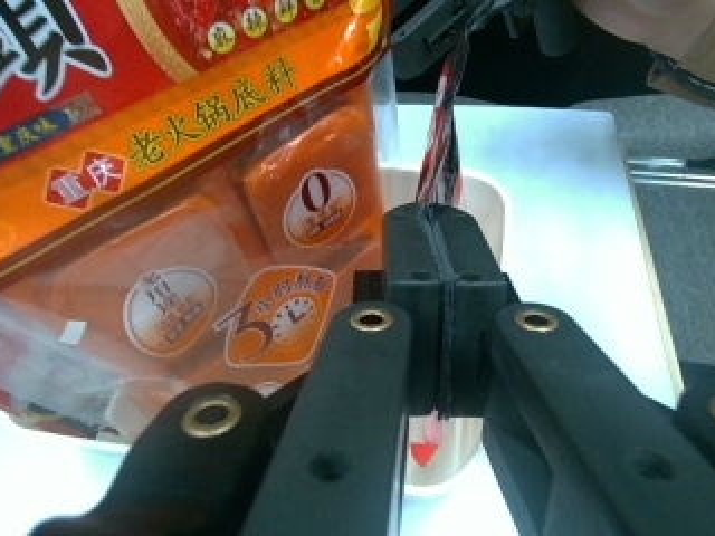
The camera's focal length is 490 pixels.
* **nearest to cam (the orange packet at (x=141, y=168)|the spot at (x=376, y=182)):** The orange packet at (x=141, y=168).
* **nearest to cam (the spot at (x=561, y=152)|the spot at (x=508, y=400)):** The spot at (x=508, y=400).
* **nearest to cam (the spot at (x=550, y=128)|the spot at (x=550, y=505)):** The spot at (x=550, y=505).
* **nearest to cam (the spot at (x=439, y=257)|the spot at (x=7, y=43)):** The spot at (x=439, y=257).
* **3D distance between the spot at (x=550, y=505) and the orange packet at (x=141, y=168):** 0.142m.
